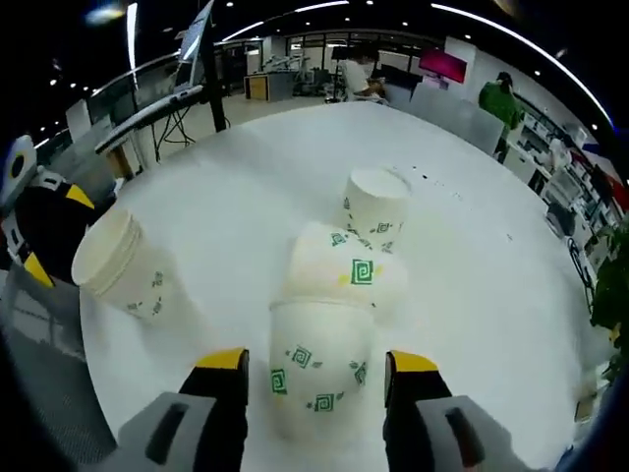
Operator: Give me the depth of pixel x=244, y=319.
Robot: 16.7 centimetres.
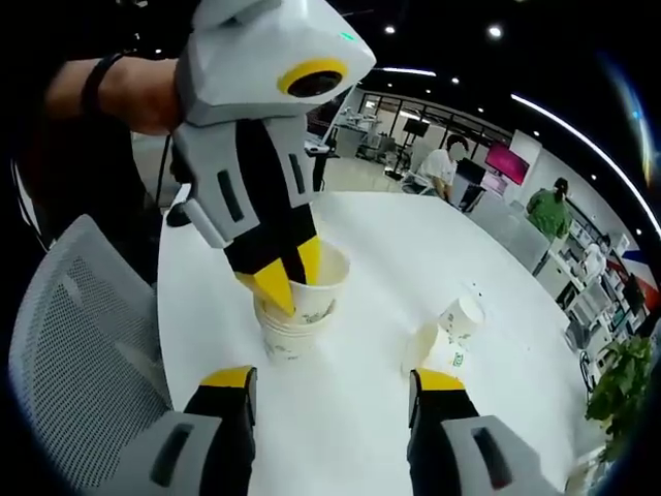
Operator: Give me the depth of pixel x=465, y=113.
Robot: 339.5 centimetres.
